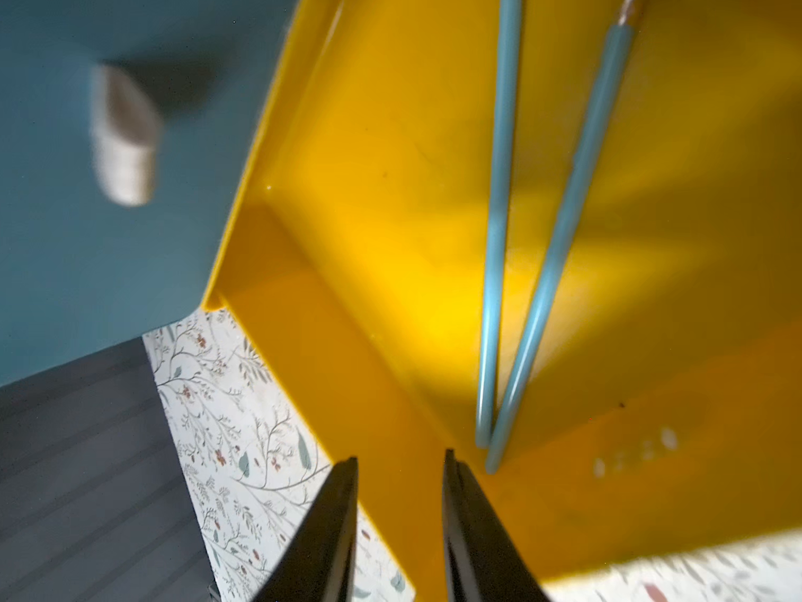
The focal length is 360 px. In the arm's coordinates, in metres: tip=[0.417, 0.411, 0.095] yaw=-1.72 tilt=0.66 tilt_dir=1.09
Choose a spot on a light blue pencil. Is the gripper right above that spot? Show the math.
Light blue pencil: pixel (621, 33)
Where the gripper would land: (509, 364)
Gap right in the image ≈ 0.027 m
Gap up in the image ≈ 0.111 m
Image right, in the arm's axes = (cos(yaw), sin(yaw)) = (cos(-1.72), sin(-1.72)) = (-0.149, -0.989)
Image up, in the arm's axes = (-sin(yaw), cos(yaw)) = (0.989, -0.149)
Move = gap right × image right + gap up × image up = 0.027 × (-0.149, -0.989) + 0.111 × (0.989, -0.149) = (0.106, -0.043) m
Target = tip + move = (0.417, 0.411) + (0.106, -0.043) = (0.523, 0.368) m
Distance to move = √(0.106² + (-0.043)²) = 0.114 m
Lined up (within 0.02 m)? 0.114 ≥ 0.02, so no
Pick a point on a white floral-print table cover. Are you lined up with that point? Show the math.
White floral-print table cover: pixel (250, 452)
Where the gripper would land: (509, 364)
Gap right in the image ≈ -0.233 m
Gap up in the image ≈ -0.158 m
Image right, in the arm's axes = (cos(yaw), sin(yaw)) = (cos(-1.72), sin(-1.72)) = (-0.149, -0.989)
Image up, in the arm's axes = (-sin(yaw), cos(yaw)) = (0.989, -0.149)
Move = gap right × image right + gap up × image up = -0.233 × (-0.149, -0.989) + (-0.158) × (0.989, -0.149) = (-0.122, 0.254) m
Target = tip + move = (0.417, 0.411) + (-0.122, 0.254) = (0.295, 0.665) m
Distance to move = √((-0.122)² + 0.254²) = 0.282 m
Lined up (within 0.02 m)? 0.282 ≥ 0.02, so no
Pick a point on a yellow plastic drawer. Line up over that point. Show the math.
Yellow plastic drawer: pixel (723, 410)
Where the gripper would land: (509, 364)
Gap right in the image ≈ 0.065 m
Gap up in the image ≈ 0.018 m (as if seen from straight overhead; perspective puts the point's pixel below the landing spot)
Image right, in the arm's axes = (cos(yaw), sin(yaw)) = (cos(-1.72), sin(-1.72)) = (-0.149, -0.989)
Image up, in the arm's axes = (-sin(yaw), cos(yaw)) = (0.989, -0.149)
Move = gap right × image right + gap up × image up = 0.065 × (-0.149, -0.989) + 0.018 × (0.989, -0.149) = (0.008, -0.067) m
Target = tip + move = (0.417, 0.411) + (0.008, -0.067) = (0.425, 0.344) m
Distance to move = √(0.008² + (-0.067)²) = 0.067 m
Lined up before moving (within 0.02 m)? 0.067 ≥ 0.02, so no
